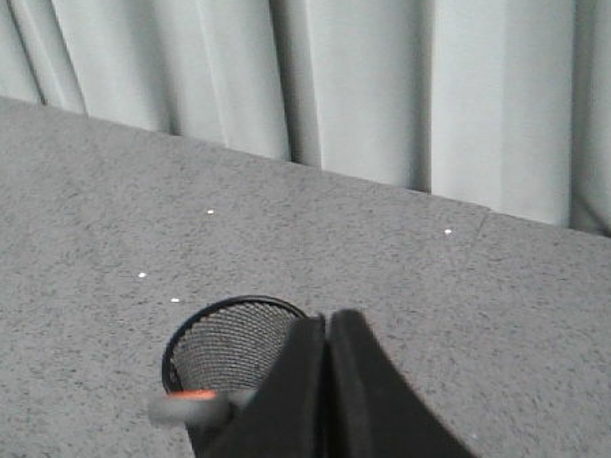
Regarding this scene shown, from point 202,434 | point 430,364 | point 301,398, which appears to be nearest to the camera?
point 301,398

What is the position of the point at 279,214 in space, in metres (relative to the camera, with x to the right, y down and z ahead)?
(-0.024, -0.014, 0.631)

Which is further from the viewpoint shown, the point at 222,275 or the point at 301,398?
the point at 222,275

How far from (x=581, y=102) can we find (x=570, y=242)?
119 millimetres

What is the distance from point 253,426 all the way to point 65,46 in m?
0.759

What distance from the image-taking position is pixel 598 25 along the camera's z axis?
513mm

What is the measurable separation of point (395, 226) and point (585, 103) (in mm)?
194

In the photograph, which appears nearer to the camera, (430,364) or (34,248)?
(430,364)

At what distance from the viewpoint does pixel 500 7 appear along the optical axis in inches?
19.73

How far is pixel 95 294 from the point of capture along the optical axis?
0.568 meters

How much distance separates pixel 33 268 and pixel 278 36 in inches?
12.27

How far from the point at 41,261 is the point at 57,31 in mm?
288

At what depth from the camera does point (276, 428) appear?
79 millimetres

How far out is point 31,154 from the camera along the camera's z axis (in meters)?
0.750

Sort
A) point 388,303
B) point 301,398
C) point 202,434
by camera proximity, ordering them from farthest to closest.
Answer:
1. point 388,303
2. point 202,434
3. point 301,398

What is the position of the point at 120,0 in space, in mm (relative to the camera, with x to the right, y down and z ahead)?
(-190, -235, 683)

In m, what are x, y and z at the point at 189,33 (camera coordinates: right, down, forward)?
(-0.123, -0.208, 0.702)

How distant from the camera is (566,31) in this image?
1.651 ft

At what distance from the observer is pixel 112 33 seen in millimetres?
703

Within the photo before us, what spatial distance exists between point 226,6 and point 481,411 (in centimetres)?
41.5

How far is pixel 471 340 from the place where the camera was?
1.636 ft

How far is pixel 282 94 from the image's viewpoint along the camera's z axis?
693 mm

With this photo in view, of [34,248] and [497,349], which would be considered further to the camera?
[34,248]
